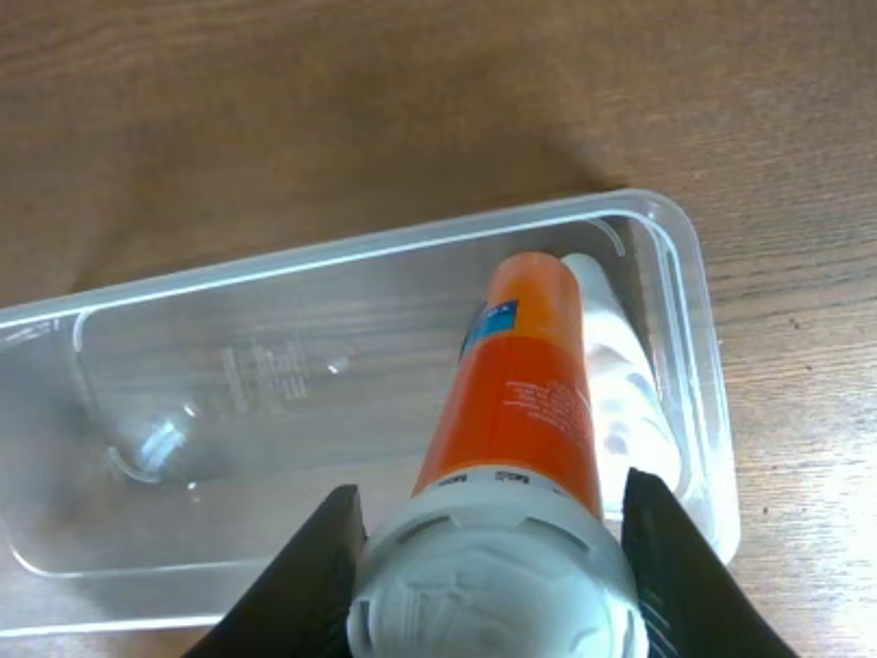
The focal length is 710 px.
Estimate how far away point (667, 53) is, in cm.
28.7
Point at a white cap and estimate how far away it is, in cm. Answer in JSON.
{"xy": [496, 578], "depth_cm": 7.3}
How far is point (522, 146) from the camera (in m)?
0.305
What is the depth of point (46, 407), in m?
0.372
